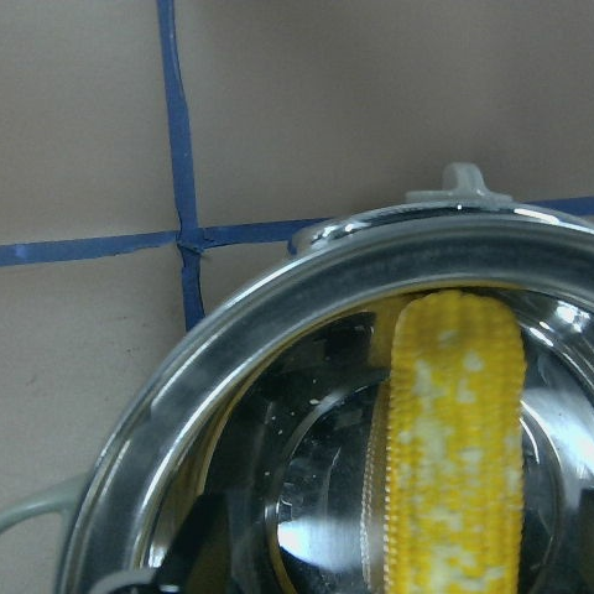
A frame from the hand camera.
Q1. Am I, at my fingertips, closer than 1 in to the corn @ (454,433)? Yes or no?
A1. No.

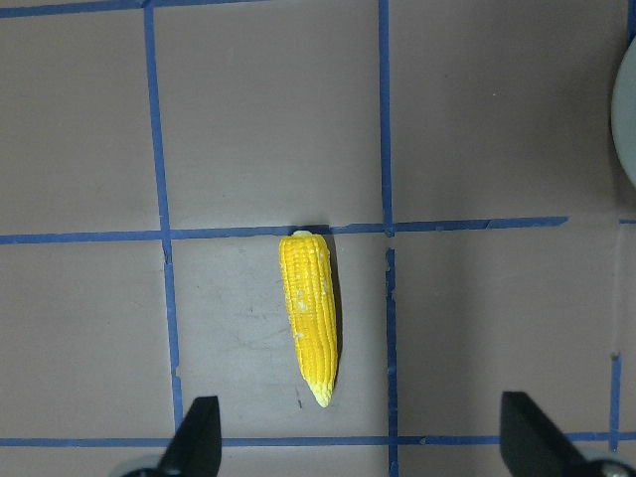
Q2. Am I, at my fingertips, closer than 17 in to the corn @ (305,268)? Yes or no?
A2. Yes.

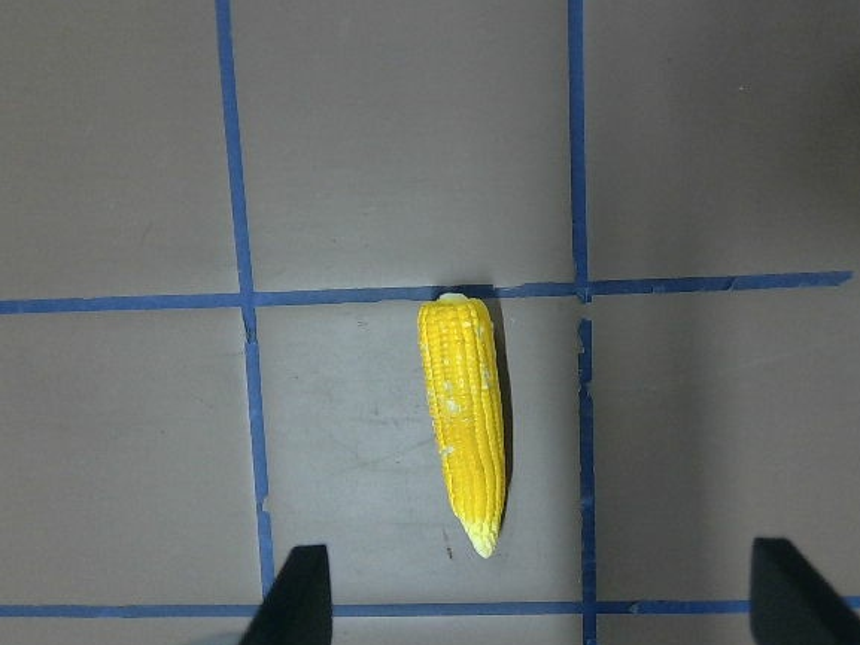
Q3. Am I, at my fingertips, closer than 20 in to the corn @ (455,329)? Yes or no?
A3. Yes.

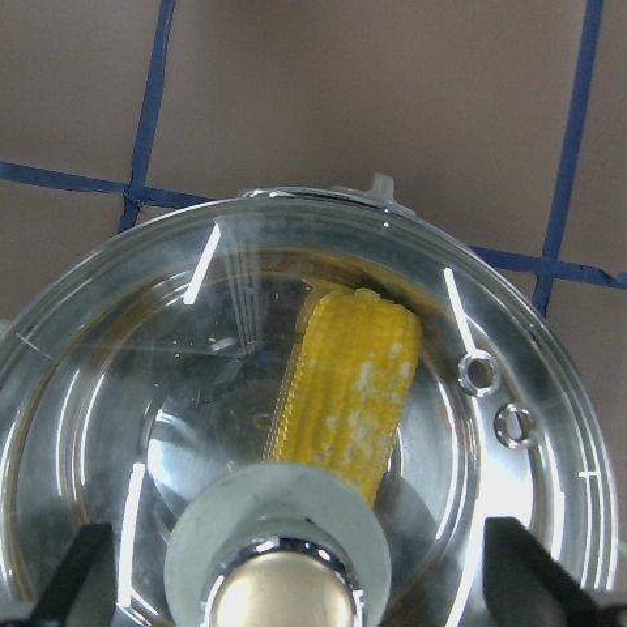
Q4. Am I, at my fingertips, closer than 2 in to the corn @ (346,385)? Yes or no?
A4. No.

